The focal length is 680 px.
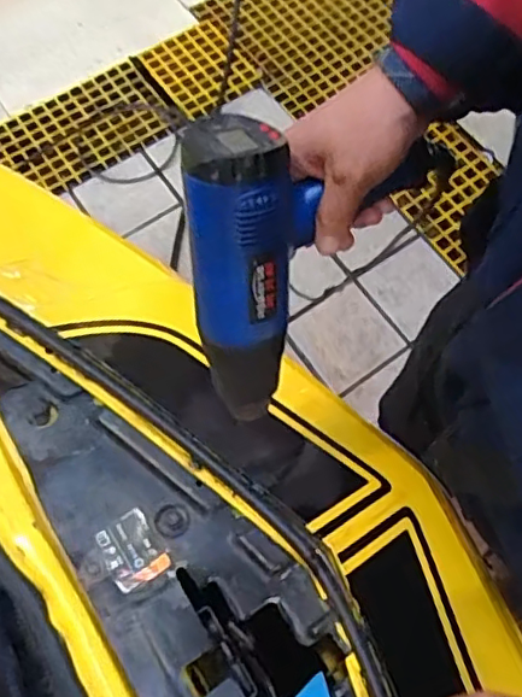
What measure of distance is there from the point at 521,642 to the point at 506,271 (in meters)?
0.48

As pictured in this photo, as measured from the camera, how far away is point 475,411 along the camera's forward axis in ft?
1.49

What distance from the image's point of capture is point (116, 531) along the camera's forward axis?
62.3 cm

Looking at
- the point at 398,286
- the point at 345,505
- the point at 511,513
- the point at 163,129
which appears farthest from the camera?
the point at 163,129

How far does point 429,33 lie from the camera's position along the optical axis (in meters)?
0.41

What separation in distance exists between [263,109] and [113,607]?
59.32 inches

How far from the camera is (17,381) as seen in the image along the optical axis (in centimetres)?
69.5

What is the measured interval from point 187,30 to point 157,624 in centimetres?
176.2

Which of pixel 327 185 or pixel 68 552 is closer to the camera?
pixel 327 185

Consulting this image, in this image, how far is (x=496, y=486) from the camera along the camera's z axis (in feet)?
1.39

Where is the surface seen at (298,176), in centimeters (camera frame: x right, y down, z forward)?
(2.7, -12.4, 47.7)

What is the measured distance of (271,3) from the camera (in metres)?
1.91

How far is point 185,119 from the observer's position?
5.949ft

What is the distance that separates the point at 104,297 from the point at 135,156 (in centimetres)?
115.5

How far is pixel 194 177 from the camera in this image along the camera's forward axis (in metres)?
0.41

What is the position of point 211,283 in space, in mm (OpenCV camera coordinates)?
(-32, -45, 461)

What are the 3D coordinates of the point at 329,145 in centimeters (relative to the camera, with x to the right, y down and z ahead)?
(4.6, -13.6, 43.9)

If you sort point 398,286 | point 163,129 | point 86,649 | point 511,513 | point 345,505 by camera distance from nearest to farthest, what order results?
1. point 511,513
2. point 86,649
3. point 345,505
4. point 398,286
5. point 163,129

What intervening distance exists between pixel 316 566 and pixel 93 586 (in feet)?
0.61

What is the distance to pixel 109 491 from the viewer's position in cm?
63.9

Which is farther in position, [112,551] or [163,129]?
[163,129]

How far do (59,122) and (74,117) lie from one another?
4.1cm

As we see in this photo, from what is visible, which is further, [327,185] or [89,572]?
[89,572]
